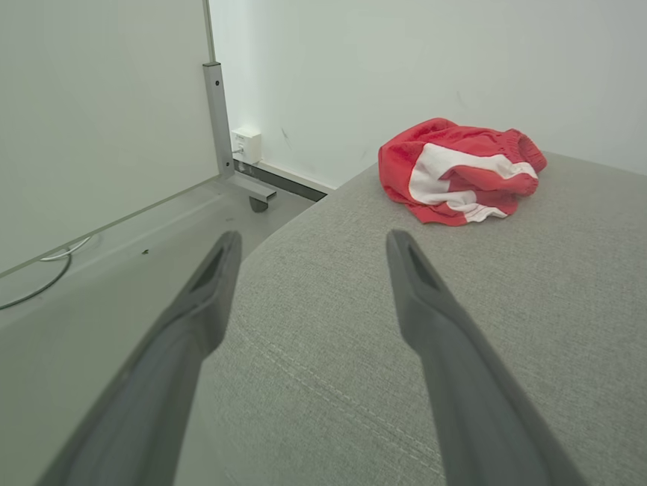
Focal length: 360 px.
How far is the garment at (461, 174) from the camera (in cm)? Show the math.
True span ≈ 16.0 cm
Opposite edges: (378, 162), (537, 186)
Span in the image = sqrt((537 - 378)^2 + (186 - 162)^2) = 161 px
Depth = focal length * true span / span in the image = 360 * 16.0 / 161 = 35.8 cm
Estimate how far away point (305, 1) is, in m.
0.82
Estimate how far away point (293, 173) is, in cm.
107.5
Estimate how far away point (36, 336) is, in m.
0.67
